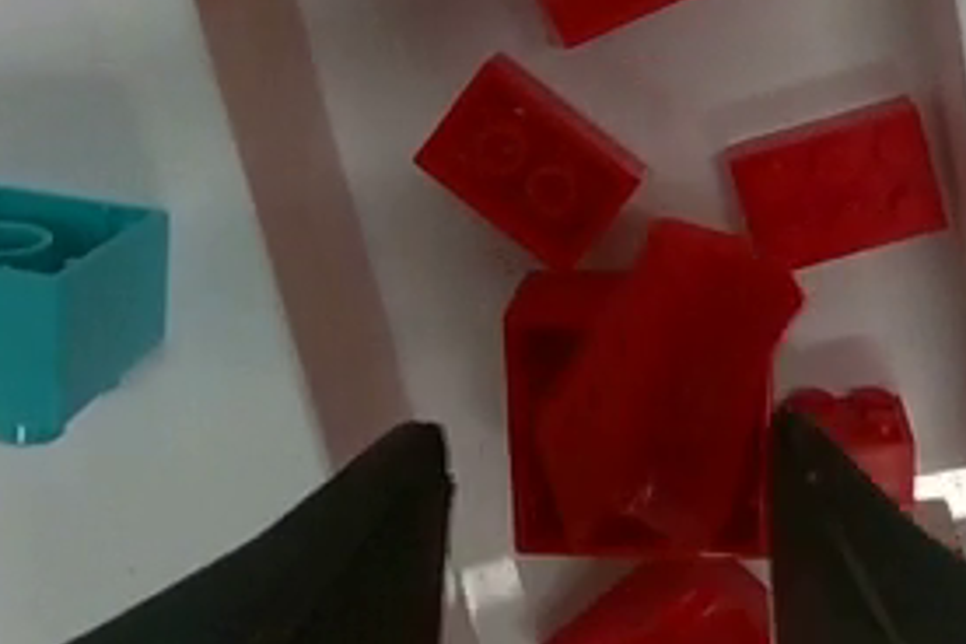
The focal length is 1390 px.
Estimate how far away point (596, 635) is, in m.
0.194
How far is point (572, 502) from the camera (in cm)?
16.7
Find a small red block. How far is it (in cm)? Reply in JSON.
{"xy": [673, 642], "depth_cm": 19.0}
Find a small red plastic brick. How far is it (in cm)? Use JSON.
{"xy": [838, 187], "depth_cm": 17.2}
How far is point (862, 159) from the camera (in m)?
0.172
